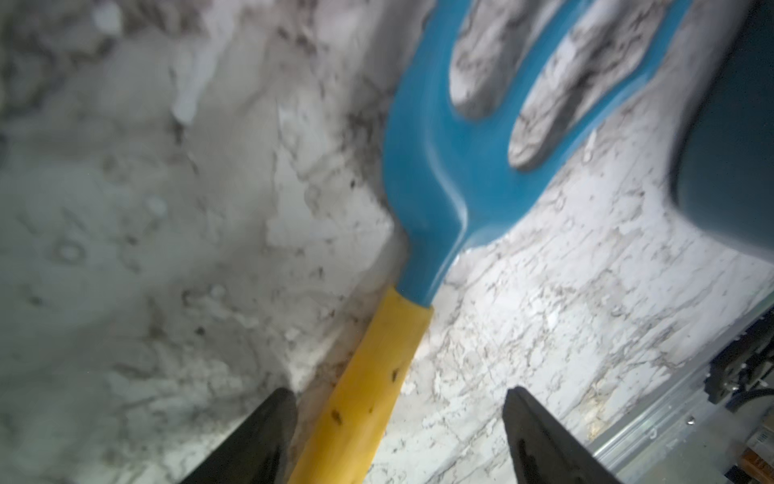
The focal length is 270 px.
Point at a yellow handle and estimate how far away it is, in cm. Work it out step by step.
Pixel: (342, 444)
Opposite edges: (337, 384), (392, 410)
Size in pixels = √((392 - 337)² + (410 - 384)²) = 61 px
Physical size ≈ 1.9 cm
Depth = focal length × physical size / size in pixels = 270 × 1.9 / 61 = 8.4 cm
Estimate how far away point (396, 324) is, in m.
0.080
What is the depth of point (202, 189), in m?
0.065
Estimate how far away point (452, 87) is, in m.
0.077
